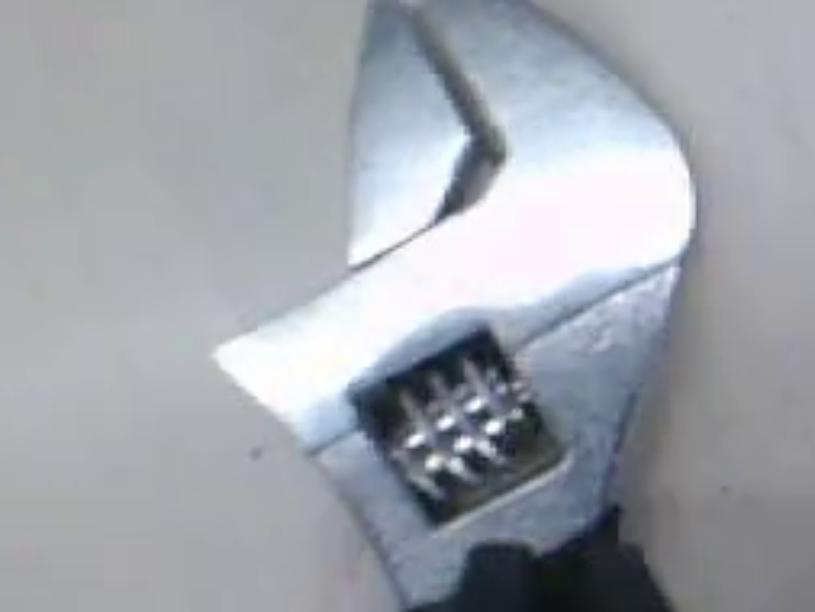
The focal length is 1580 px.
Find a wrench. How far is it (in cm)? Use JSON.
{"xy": [484, 301], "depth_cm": 15.5}
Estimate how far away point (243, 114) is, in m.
0.168
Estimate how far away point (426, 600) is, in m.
0.155
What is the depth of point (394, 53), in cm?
16.1
